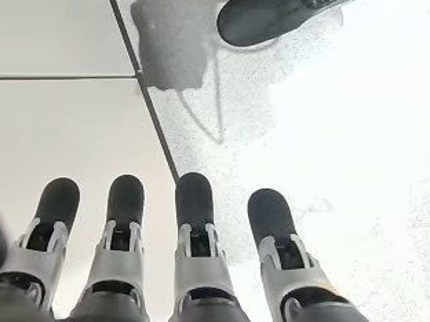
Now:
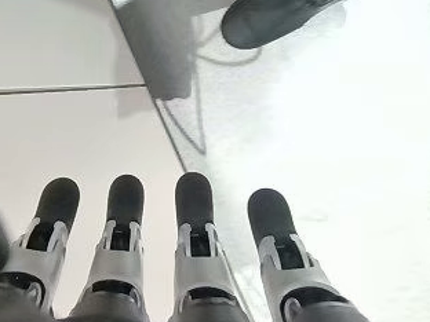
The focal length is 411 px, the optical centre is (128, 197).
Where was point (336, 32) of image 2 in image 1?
[332, 34]
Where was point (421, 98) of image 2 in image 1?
[410, 107]
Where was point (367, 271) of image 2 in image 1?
[343, 274]
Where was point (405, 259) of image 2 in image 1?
[381, 264]
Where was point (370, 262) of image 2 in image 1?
[346, 265]
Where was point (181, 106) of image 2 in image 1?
[174, 97]
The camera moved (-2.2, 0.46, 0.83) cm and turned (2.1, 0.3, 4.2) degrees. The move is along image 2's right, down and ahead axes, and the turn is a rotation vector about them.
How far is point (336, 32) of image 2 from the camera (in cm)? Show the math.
Same point in image 1: (332, 34)
Lens distortion: small
With the camera's turn undone = (332, 34) rotated by (-2.1, -0.3, -4.2) degrees = (315, 37)
Disparity in x = 315 - 336 = -21 px
Pixels from centre = 315 - 128 = 187 px
Depth = (focal length * move right - pixels from centre * move ahead) / disparity = (411 * (-2.2) - 187 * 0.83) / (-21) = (-904.2 - 155.21) / (-21) = -1059.41 / (-21) = 50.4 cm
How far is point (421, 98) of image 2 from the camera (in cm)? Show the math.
Same point in image 1: (410, 107)
Lens distortion: small
With the camera's turn undone = (410, 107) rotated by (-2.1, -0.3, -4.2) degrees = (398, 103)
Disparity in x = 398 - 421 = -23 px
Pixels from centre = 398 - 128 = 270 px
Depth = (focal length * move right - pixels from centre * move ahead) / disparity = (411 * (-2.2) - 270 * 0.83) / (-23) = (-904.2 - 224.1) / (-23) = -1128.3 / (-23) = 49.1 cm
